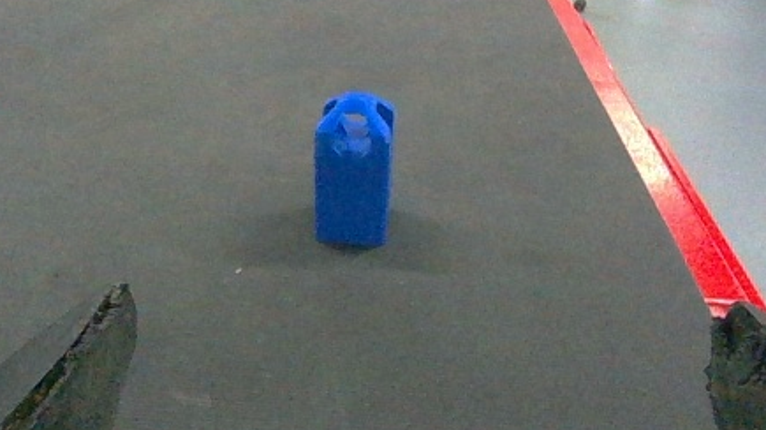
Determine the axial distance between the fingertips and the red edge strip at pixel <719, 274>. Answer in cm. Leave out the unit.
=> 27.1
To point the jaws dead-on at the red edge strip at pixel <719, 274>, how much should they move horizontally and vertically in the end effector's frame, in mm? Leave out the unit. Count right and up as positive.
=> (212, -215)
